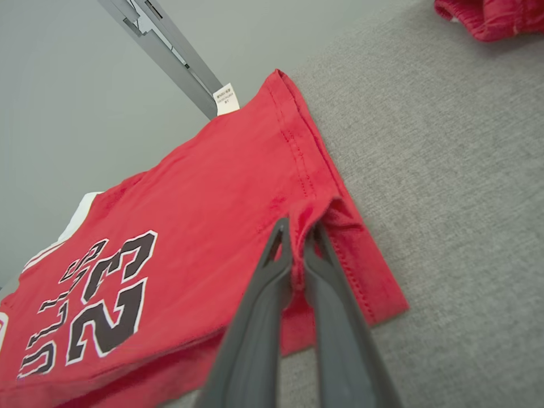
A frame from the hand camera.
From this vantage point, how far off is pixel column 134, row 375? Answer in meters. around 0.148 m
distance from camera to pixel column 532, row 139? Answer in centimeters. around 10.7 cm
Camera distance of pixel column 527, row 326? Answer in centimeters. around 7.9 cm
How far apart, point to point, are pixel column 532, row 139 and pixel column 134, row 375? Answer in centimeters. around 21.9 cm
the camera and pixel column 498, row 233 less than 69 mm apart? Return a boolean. false
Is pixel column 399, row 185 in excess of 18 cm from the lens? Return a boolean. false
